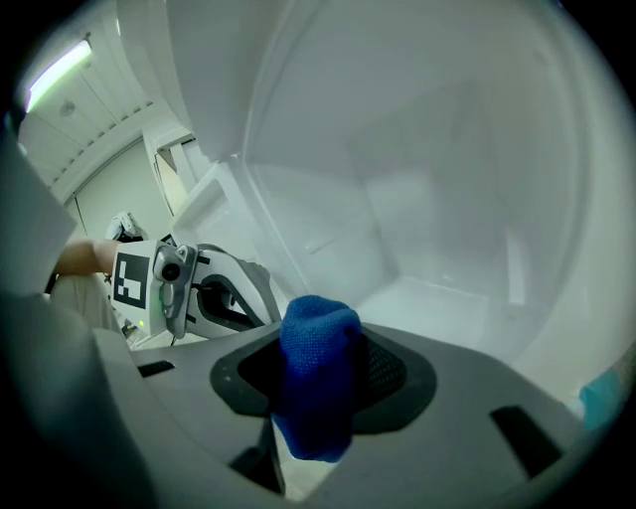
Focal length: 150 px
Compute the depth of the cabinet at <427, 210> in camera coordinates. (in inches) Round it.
About 7 in from the camera.
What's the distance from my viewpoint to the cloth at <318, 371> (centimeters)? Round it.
I'd say 7 cm.
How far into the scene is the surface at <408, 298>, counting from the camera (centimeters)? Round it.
The camera is 22 cm from the surface at <408, 298>.
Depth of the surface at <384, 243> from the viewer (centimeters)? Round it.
Close to 27 cm.
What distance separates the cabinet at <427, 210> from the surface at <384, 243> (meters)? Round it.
I get 0.10 m.
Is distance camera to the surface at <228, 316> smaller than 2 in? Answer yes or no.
No.
